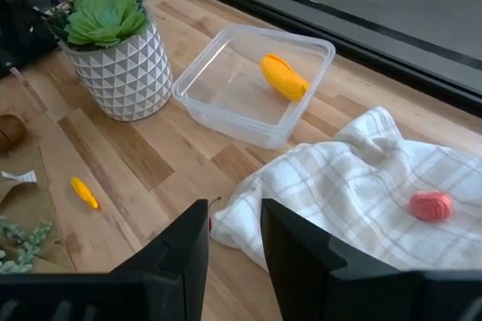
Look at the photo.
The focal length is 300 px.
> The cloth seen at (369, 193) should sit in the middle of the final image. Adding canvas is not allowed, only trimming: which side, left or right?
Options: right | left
left
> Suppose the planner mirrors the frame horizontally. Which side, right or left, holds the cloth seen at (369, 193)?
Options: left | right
left
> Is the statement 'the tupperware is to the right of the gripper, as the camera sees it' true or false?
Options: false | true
true
